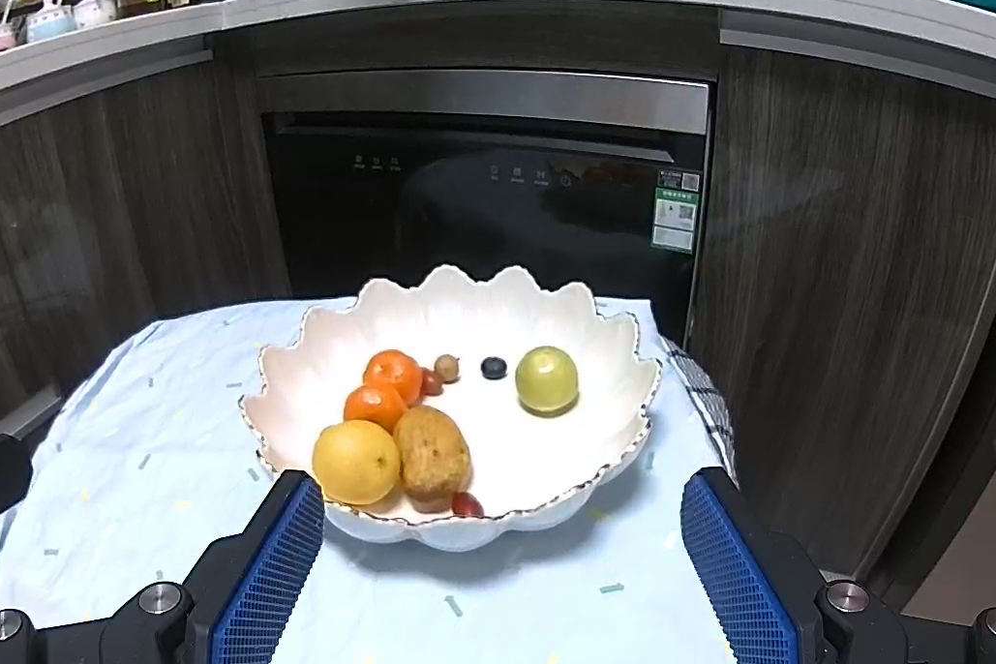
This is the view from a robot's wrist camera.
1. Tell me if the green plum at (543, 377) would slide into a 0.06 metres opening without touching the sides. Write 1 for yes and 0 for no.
1
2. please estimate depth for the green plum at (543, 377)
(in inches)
16.9 inches from the camera.
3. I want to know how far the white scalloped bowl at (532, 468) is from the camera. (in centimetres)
The camera is 39.6 centimetres from the white scalloped bowl at (532, 468).
